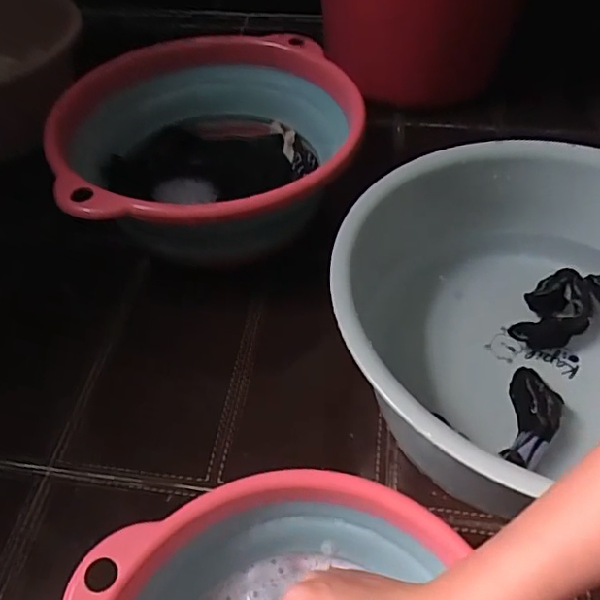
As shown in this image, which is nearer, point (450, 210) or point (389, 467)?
point (389, 467)

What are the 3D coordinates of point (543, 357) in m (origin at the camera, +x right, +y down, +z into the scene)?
(0.238, 0.057, 0.553)

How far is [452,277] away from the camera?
0.594m

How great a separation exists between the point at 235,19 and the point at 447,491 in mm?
990

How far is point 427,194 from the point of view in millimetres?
573

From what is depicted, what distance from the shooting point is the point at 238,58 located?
29.49 inches

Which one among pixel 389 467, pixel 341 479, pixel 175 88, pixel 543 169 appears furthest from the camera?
pixel 175 88

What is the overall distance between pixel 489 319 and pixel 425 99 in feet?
2.486

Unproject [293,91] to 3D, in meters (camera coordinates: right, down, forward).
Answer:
(-0.008, -0.278, 0.755)

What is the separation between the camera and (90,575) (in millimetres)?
354

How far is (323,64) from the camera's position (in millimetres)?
722

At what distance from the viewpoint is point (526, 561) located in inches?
10.96

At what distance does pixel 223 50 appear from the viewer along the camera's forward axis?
2.432 ft

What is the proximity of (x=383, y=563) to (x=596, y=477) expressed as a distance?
18.2 cm

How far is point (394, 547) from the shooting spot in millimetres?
398

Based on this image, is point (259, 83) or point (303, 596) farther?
point (259, 83)

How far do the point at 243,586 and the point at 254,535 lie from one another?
4.0cm

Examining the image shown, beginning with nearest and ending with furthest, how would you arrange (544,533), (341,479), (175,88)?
(544,533)
(341,479)
(175,88)

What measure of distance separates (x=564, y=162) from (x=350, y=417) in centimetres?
34.3

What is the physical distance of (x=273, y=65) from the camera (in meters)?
0.749

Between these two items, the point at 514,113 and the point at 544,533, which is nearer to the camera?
the point at 544,533

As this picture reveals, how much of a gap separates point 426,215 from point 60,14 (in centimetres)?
67.7

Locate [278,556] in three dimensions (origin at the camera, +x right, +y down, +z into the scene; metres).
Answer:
(-0.017, 0.194, 0.428)
